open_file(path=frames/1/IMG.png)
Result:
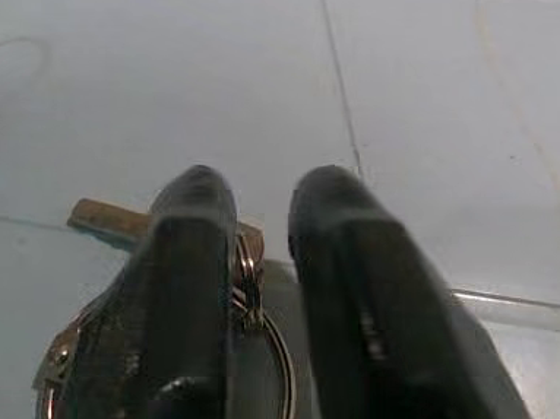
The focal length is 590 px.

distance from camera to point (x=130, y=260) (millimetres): 77
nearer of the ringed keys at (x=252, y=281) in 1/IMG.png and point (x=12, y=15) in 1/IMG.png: ringed keys at (x=252, y=281) in 1/IMG.png
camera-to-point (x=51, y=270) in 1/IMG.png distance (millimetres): 110
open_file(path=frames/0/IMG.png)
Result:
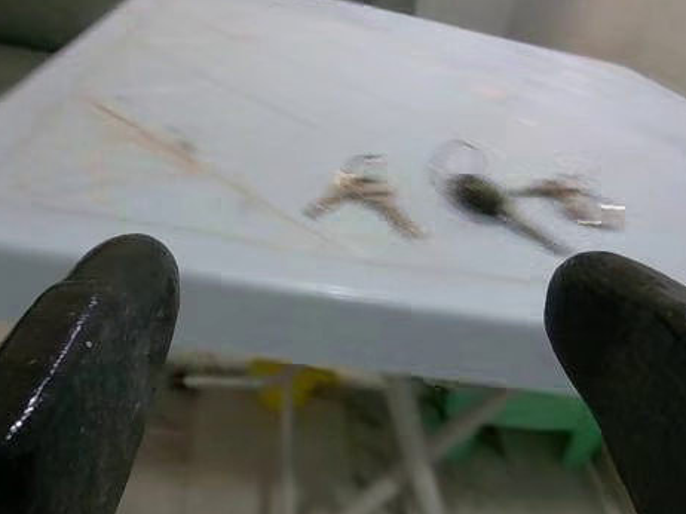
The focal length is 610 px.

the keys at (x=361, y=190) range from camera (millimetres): 342
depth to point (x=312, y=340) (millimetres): 258
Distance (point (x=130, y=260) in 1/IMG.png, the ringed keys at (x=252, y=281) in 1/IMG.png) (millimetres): 38
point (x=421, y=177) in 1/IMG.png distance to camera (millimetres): 136
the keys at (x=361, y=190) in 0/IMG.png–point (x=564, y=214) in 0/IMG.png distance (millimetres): 137
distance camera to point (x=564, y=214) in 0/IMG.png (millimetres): 384
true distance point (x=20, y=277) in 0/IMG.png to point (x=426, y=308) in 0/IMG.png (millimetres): 169
